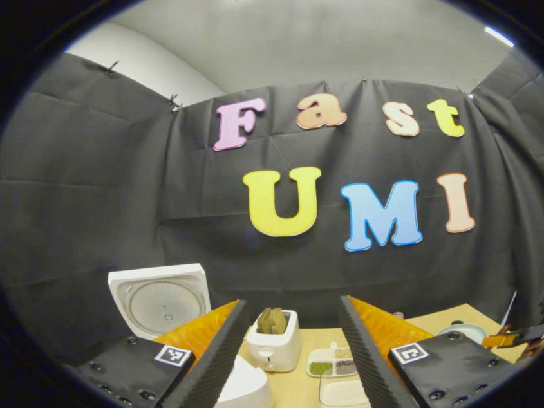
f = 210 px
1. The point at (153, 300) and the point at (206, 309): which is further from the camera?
the point at (206, 309)
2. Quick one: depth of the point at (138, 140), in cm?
roughly 92.9 cm
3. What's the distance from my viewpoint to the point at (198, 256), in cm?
roughly 95.4 cm
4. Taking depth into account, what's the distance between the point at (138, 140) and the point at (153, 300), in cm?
roughly 97.4 cm
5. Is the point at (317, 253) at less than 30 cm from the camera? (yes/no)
no
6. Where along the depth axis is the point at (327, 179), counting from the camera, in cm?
roughly 86.9 cm
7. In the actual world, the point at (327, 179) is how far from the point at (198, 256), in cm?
roughly 74.5 cm
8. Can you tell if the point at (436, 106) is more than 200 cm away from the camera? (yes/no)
no
